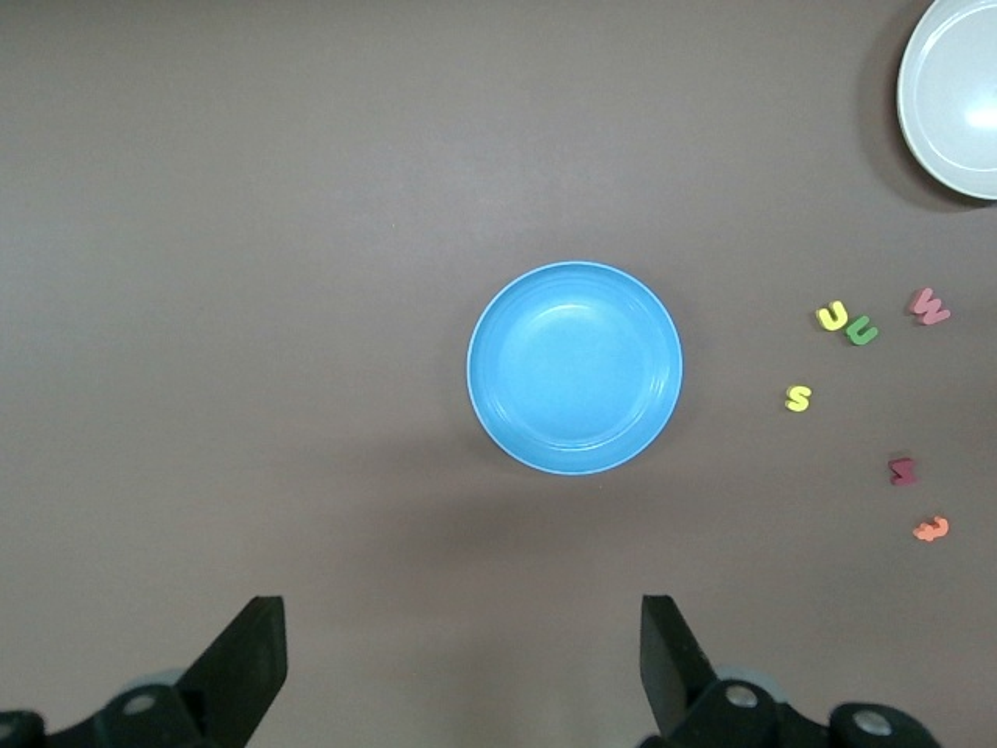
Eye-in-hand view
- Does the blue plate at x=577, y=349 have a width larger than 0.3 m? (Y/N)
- N
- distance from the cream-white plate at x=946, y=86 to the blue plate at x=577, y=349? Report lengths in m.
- Just about 0.395 m.
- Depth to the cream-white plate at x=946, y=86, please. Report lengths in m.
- Roughly 0.526 m from the viewpoint.
